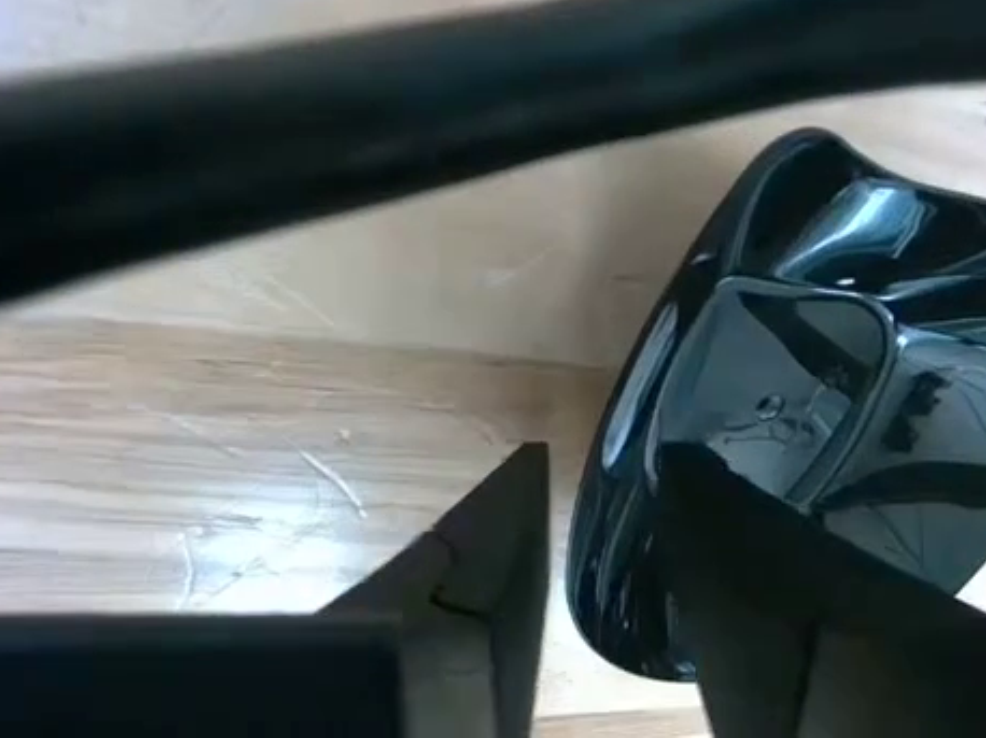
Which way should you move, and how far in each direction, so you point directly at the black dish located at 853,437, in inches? right 1.4 inches; up 0.4 inches
